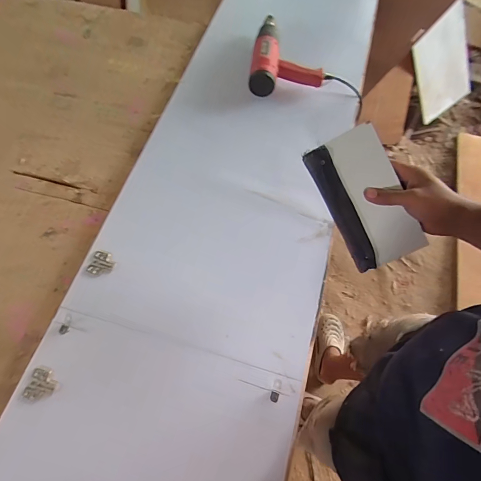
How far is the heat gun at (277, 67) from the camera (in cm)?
85.0
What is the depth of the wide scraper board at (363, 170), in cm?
50.3
